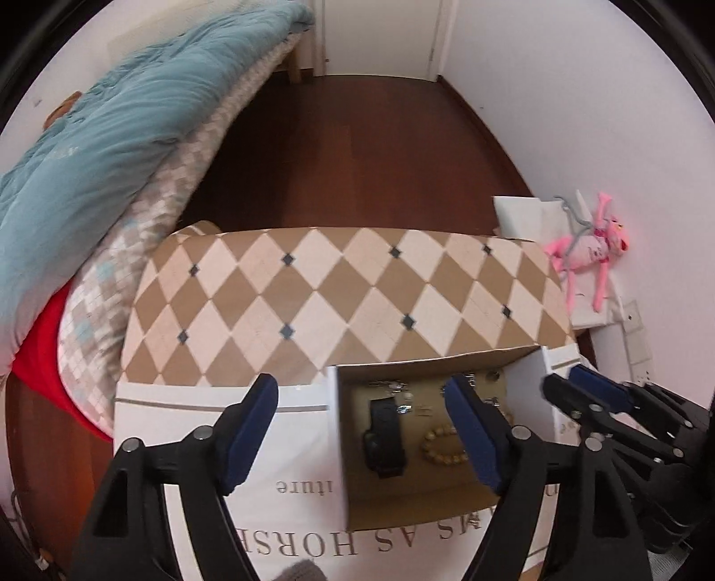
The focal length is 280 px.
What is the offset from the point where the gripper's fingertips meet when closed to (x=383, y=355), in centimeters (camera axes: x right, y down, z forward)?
(2.3, 1.5, 12.8)

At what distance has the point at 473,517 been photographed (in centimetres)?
19.0

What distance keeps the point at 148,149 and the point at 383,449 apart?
50.3 centimetres

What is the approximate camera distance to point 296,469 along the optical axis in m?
0.210

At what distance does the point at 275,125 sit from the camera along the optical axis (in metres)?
1.177

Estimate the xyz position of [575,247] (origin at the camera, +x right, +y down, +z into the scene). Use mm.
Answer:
(603, -157, 579)

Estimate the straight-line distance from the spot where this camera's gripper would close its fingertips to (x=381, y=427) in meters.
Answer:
0.075

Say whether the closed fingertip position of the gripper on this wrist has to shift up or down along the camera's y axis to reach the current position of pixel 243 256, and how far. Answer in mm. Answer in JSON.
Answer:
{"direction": "up", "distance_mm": 89}

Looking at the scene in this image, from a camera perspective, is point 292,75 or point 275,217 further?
point 292,75

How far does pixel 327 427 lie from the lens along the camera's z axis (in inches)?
9.00

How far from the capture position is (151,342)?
24.7 centimetres

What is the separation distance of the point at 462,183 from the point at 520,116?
0.459 meters

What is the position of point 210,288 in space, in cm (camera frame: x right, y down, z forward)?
(-16.9, -1.8, 27.8)

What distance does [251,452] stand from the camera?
0.259ft

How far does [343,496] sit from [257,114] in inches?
69.06

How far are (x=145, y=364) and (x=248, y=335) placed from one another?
0.139 meters

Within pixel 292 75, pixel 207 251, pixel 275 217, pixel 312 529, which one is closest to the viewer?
pixel 312 529

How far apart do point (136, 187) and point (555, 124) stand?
1242mm

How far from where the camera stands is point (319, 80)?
59.10 inches

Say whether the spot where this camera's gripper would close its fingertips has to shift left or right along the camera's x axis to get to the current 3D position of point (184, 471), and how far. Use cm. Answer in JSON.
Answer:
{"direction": "left", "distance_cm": 4.8}

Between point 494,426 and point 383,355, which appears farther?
point 383,355

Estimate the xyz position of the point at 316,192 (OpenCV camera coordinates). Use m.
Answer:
(-0.164, -0.415, 0.960)

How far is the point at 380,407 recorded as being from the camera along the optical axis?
0.608 ft

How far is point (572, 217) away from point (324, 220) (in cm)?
83.4

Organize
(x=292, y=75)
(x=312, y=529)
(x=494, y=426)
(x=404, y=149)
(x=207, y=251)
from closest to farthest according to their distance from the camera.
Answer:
(x=494, y=426) → (x=312, y=529) → (x=207, y=251) → (x=404, y=149) → (x=292, y=75)

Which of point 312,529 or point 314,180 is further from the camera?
point 314,180

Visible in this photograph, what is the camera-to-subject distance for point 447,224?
933 millimetres
